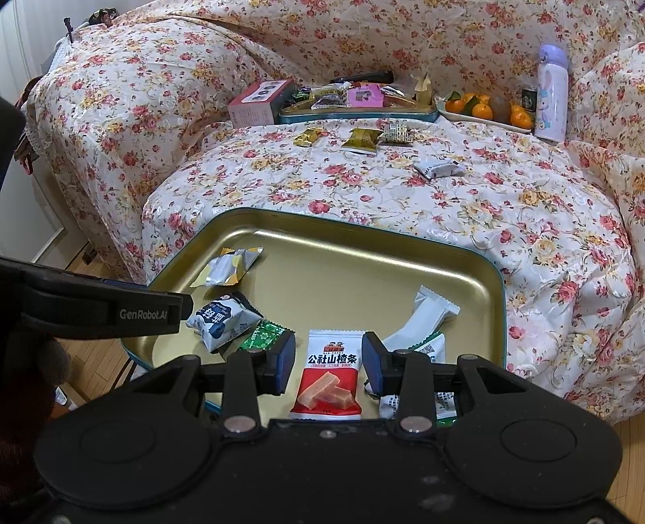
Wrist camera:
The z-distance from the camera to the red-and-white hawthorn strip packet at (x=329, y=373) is twenty-one centimetres.
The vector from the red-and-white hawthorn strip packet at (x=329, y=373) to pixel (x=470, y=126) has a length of forty-seven centimetres.
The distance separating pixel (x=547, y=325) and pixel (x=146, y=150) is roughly sixty-three centimetres.
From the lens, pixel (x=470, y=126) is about forty-five centimetres away.
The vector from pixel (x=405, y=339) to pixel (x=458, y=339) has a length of six centimetres.
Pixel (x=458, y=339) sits twenty-three centimetres from the camera.
